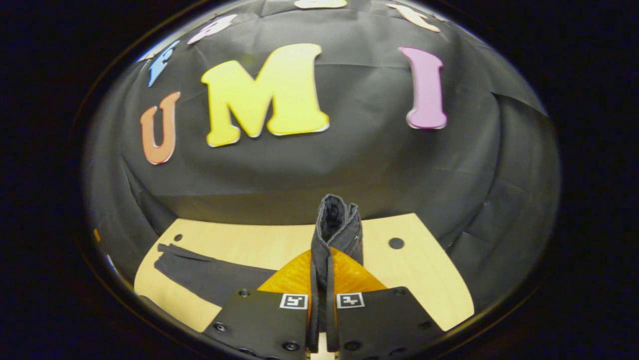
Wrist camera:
How much further away from here is the desk seen at <249, 242> than the dark jeans seen at <215, 277> in centimeters? Answer in a sentence.
The extra depth of the desk seen at <249, 242> over the dark jeans seen at <215, 277> is 17.9 cm.

How much further away from here is pixel <249, 224> than pixel <409, 80> in centimeters? Answer in a sentence.
The extra depth of pixel <249, 224> over pixel <409, 80> is 25.9 cm.

How much further away from here is pixel <191, 190> than pixel <258, 147> in centimeters? Answer in a sentence.
The extra depth of pixel <191, 190> over pixel <258, 147> is 5.9 cm.

Which sits further from the lens, pixel <379, 289> or pixel <355, 142>? Answer in a sentence.
Comparing pixel <355, 142> with pixel <379, 289>, the object at greater depth is pixel <355, 142>.

